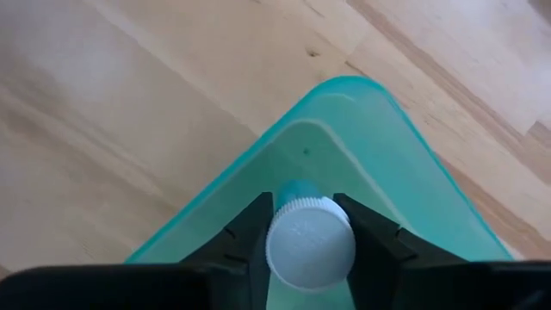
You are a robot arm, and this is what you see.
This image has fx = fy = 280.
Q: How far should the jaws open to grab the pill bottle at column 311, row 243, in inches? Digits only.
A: 1.0
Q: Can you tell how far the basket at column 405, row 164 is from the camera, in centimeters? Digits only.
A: 16.4
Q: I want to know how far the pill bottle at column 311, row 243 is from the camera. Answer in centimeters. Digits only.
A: 7.9
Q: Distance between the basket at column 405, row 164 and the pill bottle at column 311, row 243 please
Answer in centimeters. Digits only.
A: 10.9
